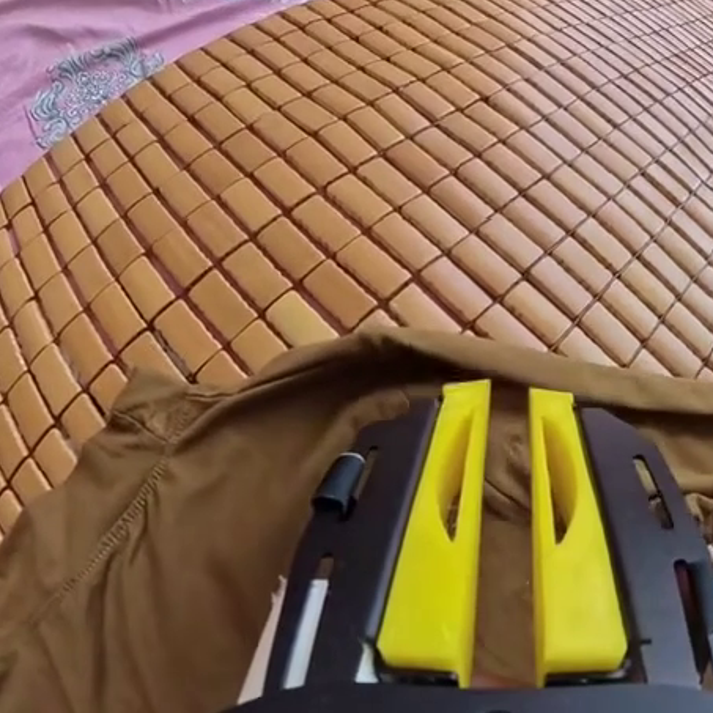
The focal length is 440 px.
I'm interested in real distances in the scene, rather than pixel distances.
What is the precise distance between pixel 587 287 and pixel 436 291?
0.320 feet

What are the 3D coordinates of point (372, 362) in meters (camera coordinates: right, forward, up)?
(0.007, 0.212, -0.003)

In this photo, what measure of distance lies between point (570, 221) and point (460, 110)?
125 millimetres

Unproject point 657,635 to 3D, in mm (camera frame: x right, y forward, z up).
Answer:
(42, 48, -43)

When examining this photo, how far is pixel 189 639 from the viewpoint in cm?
17.4

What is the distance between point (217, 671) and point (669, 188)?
1.412 feet

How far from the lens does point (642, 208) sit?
0.272 metres

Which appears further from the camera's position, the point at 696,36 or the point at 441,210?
the point at 696,36

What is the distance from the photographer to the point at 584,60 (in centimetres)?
33.2

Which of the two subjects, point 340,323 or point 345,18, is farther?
point 345,18

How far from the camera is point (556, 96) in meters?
0.313

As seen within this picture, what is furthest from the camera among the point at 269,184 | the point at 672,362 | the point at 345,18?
the point at 345,18

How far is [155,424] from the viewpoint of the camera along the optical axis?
22.6cm

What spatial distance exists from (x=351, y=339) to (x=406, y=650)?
0.531 feet

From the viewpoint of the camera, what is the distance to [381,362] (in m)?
0.212

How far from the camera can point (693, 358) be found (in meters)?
0.229

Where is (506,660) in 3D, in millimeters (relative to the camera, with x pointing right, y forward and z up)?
(56, 160, -134)

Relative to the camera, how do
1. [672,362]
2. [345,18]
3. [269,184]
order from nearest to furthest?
[672,362], [269,184], [345,18]

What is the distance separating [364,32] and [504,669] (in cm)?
46.8

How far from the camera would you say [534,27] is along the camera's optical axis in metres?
0.350

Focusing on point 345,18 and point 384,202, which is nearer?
point 384,202

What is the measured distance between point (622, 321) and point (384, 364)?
0.155 metres

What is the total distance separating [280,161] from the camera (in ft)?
0.957
